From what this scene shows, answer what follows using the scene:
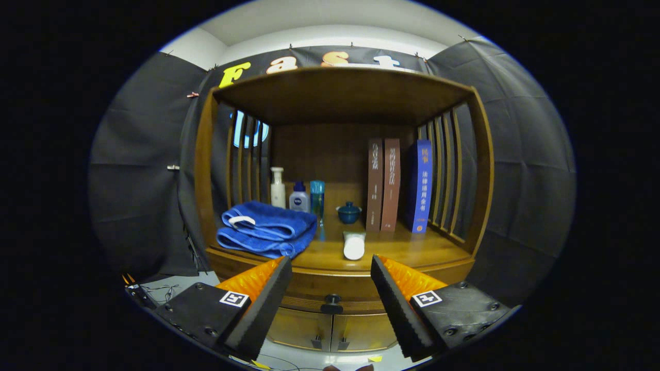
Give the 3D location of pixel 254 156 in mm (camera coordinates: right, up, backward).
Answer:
(-274, 141, -525)

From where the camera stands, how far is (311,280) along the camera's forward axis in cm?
25.0

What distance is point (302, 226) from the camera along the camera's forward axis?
1.064ft

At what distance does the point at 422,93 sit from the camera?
0.270 m

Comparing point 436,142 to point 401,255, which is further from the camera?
point 436,142

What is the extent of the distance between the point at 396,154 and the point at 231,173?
43.9 cm

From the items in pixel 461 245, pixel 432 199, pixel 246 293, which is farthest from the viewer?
pixel 432 199

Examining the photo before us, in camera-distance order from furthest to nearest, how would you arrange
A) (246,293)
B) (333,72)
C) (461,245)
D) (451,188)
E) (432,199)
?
(432,199) > (451,188) > (461,245) > (333,72) > (246,293)

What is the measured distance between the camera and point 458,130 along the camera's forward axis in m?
0.307

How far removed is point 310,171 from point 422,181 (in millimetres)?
383

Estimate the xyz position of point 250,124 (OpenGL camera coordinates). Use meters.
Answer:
(-0.274, 0.254, -0.463)

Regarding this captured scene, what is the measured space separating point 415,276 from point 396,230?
14.11 inches

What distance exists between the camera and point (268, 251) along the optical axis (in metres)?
0.276

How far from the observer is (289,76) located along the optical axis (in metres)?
0.236

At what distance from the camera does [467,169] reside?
72.5 cm

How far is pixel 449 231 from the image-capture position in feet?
1.109

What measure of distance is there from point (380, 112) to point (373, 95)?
0.399 feet

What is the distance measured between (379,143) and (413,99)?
163 millimetres

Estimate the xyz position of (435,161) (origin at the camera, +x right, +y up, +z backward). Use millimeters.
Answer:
(298, 103, -427)

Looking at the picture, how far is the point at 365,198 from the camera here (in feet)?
1.940

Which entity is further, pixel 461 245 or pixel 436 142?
pixel 436 142

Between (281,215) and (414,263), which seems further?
(281,215)

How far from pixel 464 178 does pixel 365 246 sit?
31.84 inches
